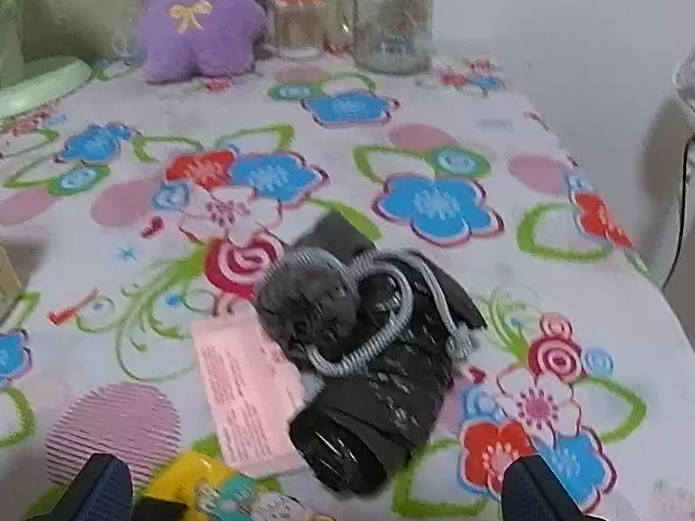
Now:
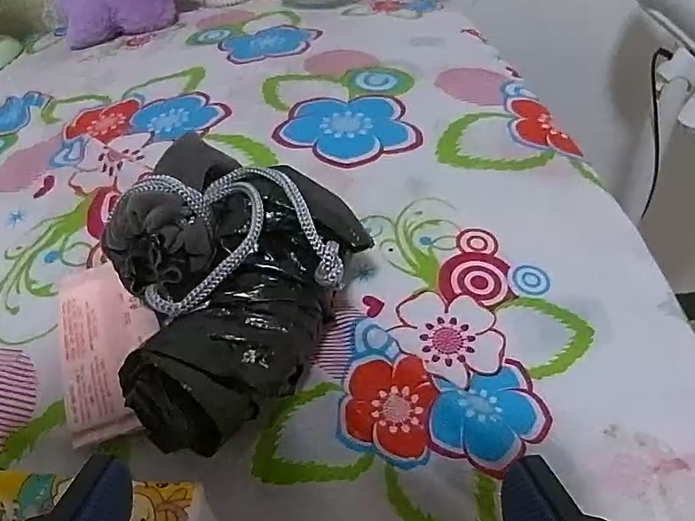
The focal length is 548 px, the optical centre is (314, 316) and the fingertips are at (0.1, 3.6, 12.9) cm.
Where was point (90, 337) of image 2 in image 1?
[236, 384]
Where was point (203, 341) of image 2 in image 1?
[370, 401]
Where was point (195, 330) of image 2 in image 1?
[362, 392]
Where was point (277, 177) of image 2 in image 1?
[415, 263]
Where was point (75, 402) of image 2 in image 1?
[231, 443]
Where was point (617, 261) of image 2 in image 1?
[664, 349]
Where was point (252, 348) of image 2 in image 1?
[402, 408]
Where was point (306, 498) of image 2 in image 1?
out of view
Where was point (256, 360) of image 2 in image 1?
[406, 419]
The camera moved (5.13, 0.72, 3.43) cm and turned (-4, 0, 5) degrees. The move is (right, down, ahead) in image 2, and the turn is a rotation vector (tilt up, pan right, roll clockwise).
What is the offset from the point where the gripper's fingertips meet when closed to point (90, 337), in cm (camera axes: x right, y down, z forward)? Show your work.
Same point in image 1: (236, 384)
Lens distortion: too large to triangulate
Depth by eye ≈ 18.5 cm
Right of the camera ≈ -8.1 cm
Down from the camera ≈ 0.8 cm
From the fingertips = (right, down, depth) − fingertips = (-8.1, 0.8, 18.5) − (0.1, 3.6, 12.9) = (-8.2, -2.8, 5.6) cm
Between the fingers? no
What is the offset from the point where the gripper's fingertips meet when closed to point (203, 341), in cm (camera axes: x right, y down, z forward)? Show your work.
Same point in image 1: (370, 401)
Lens distortion: small
With the camera's turn undone = (370, 401) rotated by (4, 0, -5) degrees = (375, 357)
Shift in x = 375 − 203 = 172 px
Pixels from centre = 375 − 314 = 61 px
Depth = (focal length × move right − pixels from centre × move ahead) / shift = (548 × 5.13 − 61 × 3.43) / 172 = (2811.24 − 209.23) / 172 = 2602.01 / 172 = 15.1 cm
Right of the camera = (x − centre x) × depth / focal length = (203 − 314) × 15.1 / 548 = -3.1 cm
Down from the camera = (y − centre y) × depth / focal length = (341 − 316) × 15.1 / 548 = 0.7 cm
From the fingertips = (right, down, depth) − fingertips = (-3.1, 0.7, 15.1) − (0.1, 3.6, 12.9) = (-3.2, -2.9, 2.2) cm
Between the fingers? no
